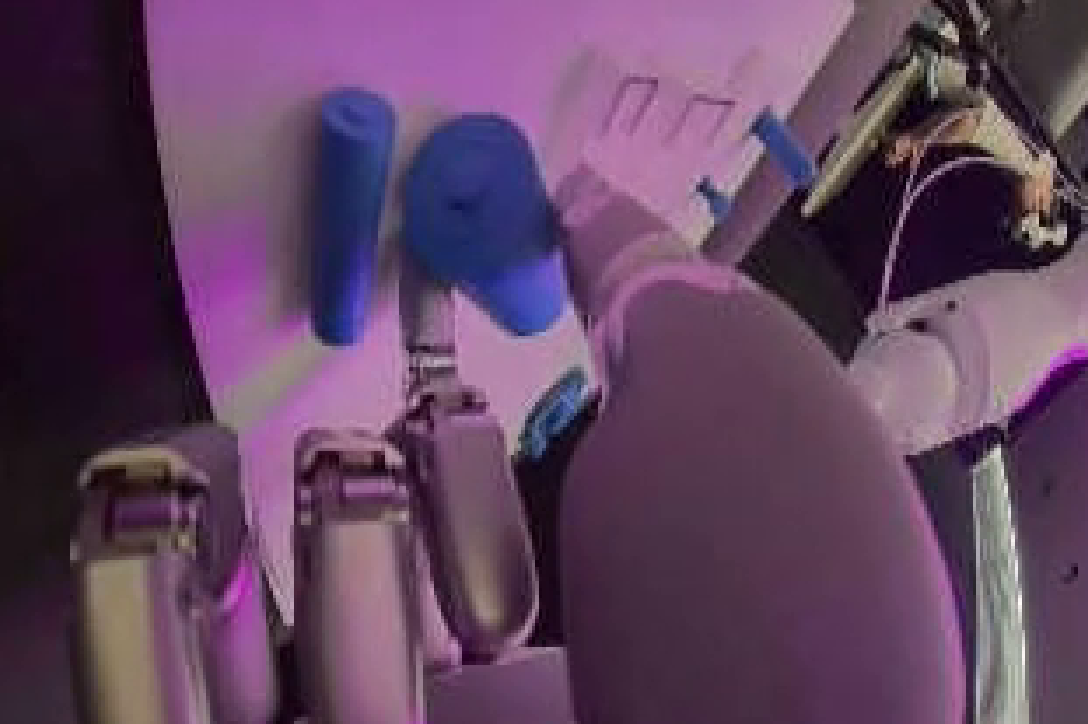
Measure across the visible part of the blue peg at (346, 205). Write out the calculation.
Actual size ≈ 4.8 cm
Edge pixels: (331, 344), (359, 91)
Size in pixels = √((359 − 331)² + (344 − 91)²) = 255 px
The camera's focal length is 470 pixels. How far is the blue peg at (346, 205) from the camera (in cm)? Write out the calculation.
Distance = focal length × actual size / size in pixels = 470 × 4.8 / 255 = 8.8 cm
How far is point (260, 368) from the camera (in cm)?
11.4
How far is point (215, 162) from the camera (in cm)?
7.0
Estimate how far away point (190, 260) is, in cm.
7.8
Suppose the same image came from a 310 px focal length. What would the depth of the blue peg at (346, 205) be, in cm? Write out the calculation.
Distance = focal length × actual size / size in pixels = 310 × 4.8 / 255 = 5.8 cm
